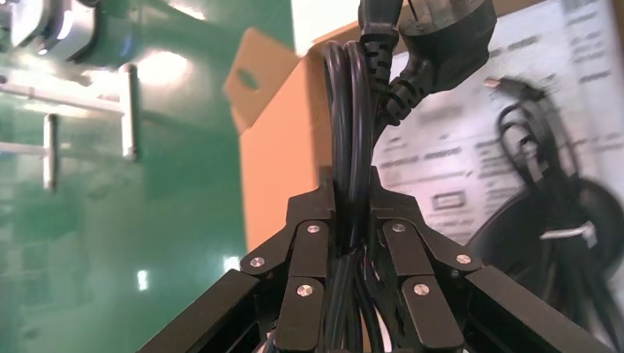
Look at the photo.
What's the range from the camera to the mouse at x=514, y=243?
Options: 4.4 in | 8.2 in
8.2 in
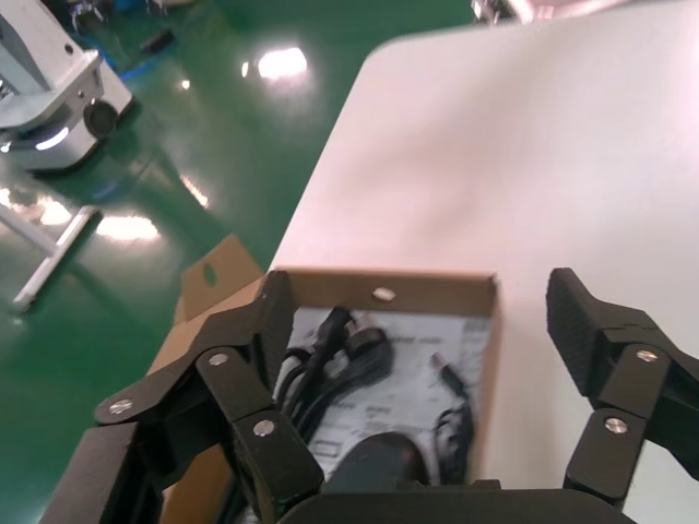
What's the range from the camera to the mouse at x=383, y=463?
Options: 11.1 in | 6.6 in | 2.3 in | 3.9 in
11.1 in
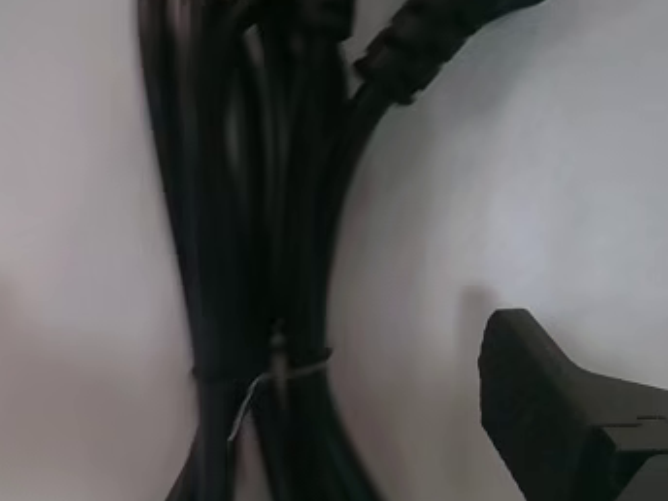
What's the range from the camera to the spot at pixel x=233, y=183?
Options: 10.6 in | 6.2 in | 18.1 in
6.2 in
